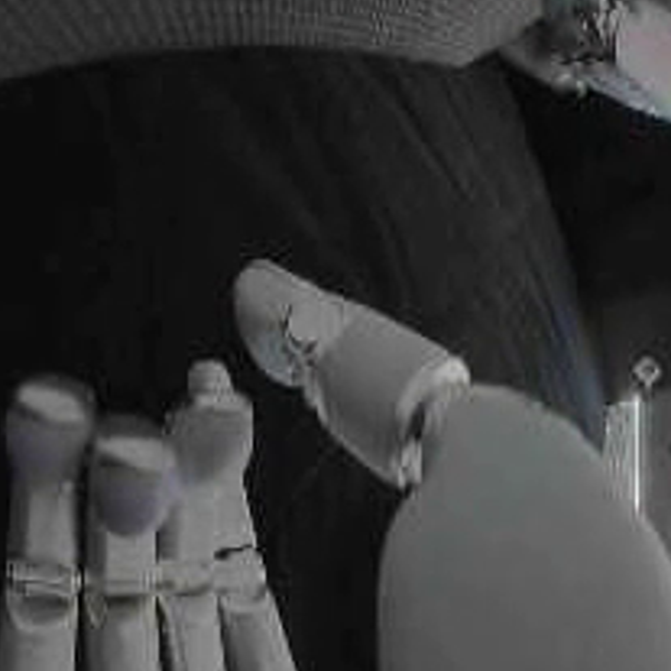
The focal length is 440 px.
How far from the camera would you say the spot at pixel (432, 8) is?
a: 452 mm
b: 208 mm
a

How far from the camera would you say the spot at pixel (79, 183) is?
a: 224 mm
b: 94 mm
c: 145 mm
a

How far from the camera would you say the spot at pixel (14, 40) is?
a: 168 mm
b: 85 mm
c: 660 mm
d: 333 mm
a

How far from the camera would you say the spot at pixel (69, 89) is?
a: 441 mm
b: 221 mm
b

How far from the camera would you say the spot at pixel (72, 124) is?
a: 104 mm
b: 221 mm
b

